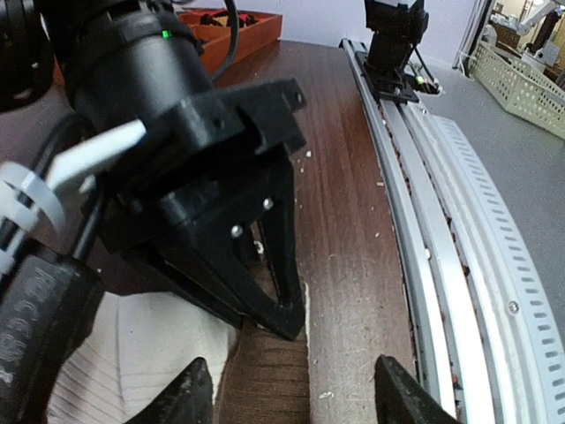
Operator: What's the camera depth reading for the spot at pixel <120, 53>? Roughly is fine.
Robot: The camera is 8 centimetres from the spot at pixel <120, 53>.
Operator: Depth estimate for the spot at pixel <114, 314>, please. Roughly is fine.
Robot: Somewhere near 14 centimetres.
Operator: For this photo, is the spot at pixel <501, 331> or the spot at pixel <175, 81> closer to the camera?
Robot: The spot at pixel <175, 81> is in front.
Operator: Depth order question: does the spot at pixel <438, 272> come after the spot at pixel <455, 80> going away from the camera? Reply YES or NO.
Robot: NO
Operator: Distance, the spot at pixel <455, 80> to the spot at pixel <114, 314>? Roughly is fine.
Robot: approx 65 centimetres
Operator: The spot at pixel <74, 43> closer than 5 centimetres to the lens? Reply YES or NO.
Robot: NO
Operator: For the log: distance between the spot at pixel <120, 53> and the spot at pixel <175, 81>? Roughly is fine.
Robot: Roughly 2 centimetres.
